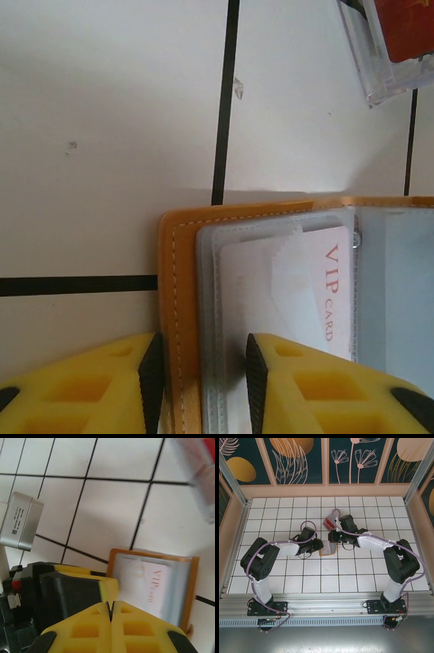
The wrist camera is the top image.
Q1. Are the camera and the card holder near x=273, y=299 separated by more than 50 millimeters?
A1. yes

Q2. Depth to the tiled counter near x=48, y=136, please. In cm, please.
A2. About 7.6 centimeters.

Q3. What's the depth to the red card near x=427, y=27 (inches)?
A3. It's roughly 4.9 inches from the lens.

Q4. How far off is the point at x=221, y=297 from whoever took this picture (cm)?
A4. Approximately 9.1 centimeters.

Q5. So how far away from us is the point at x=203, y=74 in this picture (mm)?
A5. The point at x=203, y=74 sits about 97 millimeters away.

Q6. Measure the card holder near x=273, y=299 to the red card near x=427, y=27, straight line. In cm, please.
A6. 10.6 centimeters

